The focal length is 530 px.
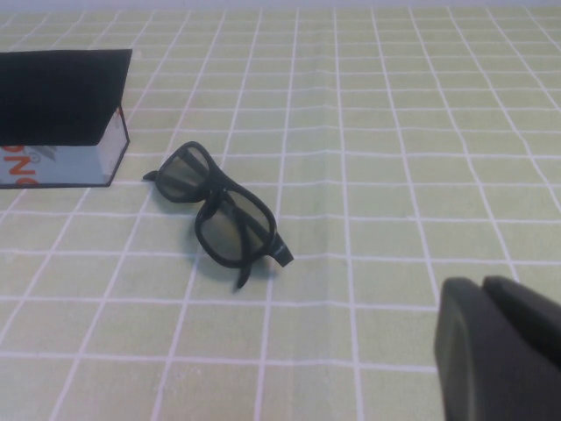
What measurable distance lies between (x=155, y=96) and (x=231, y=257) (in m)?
0.251

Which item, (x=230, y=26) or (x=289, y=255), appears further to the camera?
(x=230, y=26)

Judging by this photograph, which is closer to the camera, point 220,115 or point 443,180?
point 443,180

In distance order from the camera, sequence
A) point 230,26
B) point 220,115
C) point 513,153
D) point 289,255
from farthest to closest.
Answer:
point 230,26
point 220,115
point 513,153
point 289,255

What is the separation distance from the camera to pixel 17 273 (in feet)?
1.083

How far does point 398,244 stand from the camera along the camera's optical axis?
0.343m

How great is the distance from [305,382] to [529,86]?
1.344 ft

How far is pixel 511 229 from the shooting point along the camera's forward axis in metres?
0.353

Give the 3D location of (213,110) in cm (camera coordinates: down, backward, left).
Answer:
(-9.9, -49.6, 5.6)

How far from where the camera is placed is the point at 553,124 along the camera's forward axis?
0.463m

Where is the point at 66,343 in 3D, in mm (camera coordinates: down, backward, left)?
(69, -287, 111)

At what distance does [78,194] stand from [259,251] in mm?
157

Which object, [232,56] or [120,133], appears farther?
[232,56]

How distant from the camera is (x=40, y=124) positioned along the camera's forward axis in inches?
15.54

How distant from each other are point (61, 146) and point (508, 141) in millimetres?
352

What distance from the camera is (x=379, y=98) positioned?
51.0 centimetres

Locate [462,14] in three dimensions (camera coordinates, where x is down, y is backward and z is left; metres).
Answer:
(-0.264, -0.697, -0.248)

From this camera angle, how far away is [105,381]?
26.7 centimetres

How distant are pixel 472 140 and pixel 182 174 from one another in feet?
0.789

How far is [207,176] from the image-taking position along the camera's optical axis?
37.7 cm

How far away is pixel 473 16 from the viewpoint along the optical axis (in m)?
0.689

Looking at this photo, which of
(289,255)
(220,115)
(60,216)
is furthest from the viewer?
(220,115)

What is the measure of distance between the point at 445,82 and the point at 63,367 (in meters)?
0.438
